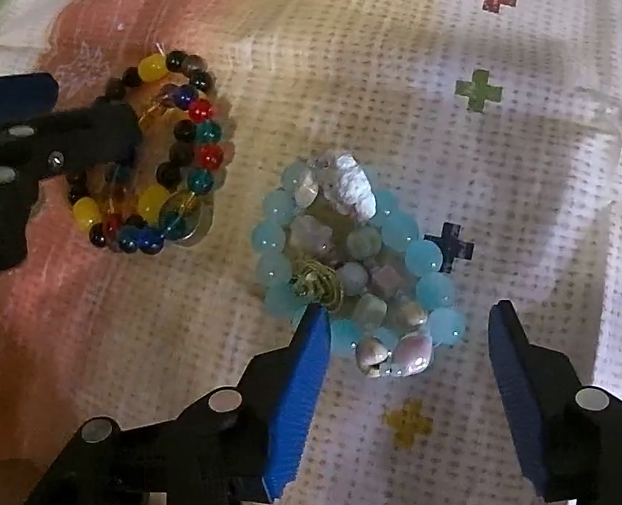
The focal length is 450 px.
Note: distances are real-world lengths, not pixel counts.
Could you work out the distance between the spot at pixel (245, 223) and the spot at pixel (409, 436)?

9 centimeters

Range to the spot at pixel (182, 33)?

18 centimeters

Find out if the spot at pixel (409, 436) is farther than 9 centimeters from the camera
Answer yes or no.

yes

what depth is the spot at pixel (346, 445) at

13 centimeters

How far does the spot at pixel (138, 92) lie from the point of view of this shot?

18 centimeters

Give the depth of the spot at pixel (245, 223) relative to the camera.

15 centimeters

